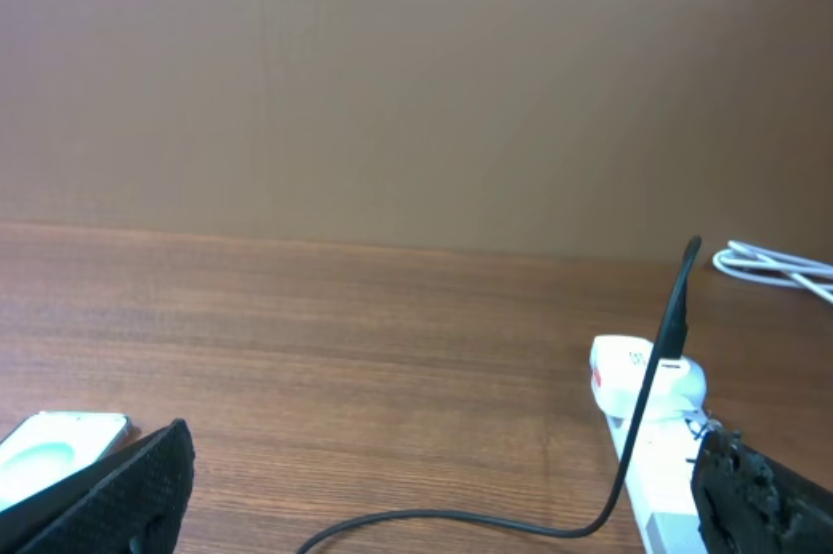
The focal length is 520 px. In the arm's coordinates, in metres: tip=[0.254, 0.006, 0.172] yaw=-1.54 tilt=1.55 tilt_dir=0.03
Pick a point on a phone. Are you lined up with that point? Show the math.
Phone: pixel (60, 441)
Where the gripper would land, going straight down: below the image
Error right in the image ≈ -0.232 m
Error up in the image ≈ 0.172 m
Image right, in the arm's axes = (cos(yaw), sin(yaw)) = (cos(-1.54), sin(-1.54)) = (0.031, -1.000)
Image up, in the arm's axes = (-sin(yaw), cos(yaw)) = (1.000, 0.031)
Move = error right · image right + error up · image up = -0.232 · (0.031, -1.000) + 0.172 · (1.000, 0.031) = (0.165, 0.237) m
Goal = tip + move = (0.254, 0.006) + (0.165, 0.237) = (0.419, 0.243) m
Length of the move = √(0.165² + 0.237²) = 0.289 m
Lined up (within 0.02 m)? 0.289 ≥ 0.02, so no
